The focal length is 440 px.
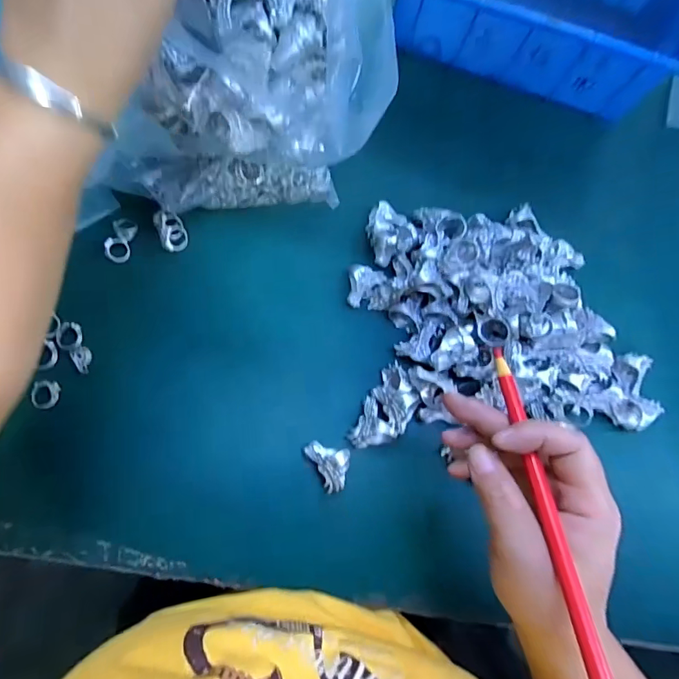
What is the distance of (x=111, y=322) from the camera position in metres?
0.363

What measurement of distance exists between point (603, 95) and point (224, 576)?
0.589m

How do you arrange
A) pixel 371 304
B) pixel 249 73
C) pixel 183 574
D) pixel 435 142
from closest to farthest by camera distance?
pixel 249 73
pixel 183 574
pixel 371 304
pixel 435 142

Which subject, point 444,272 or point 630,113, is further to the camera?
point 630,113

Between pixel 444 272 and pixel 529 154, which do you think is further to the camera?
pixel 529 154

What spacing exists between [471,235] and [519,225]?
0.218 ft

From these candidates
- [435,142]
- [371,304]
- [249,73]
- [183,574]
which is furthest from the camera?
[435,142]

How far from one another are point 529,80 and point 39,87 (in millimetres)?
500

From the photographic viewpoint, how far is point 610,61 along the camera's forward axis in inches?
17.68

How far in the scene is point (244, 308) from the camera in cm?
39.4

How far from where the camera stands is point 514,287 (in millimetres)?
381

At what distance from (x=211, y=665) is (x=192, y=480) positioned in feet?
0.544

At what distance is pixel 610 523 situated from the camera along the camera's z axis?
242 mm

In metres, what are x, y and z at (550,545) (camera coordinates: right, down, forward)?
(0.101, 0.100, 0.237)

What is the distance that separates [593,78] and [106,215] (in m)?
0.513

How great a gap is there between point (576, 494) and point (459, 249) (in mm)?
216

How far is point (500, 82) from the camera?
1.614ft

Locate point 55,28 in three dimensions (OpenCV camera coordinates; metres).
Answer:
(-0.108, -0.118, 0.145)

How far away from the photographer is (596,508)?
24.2 centimetres

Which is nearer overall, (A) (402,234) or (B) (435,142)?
(A) (402,234)

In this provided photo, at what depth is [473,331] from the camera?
0.378 meters

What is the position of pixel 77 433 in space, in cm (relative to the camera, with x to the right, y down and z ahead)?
(-21.5, 7.5, 33.8)

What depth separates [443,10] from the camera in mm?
437
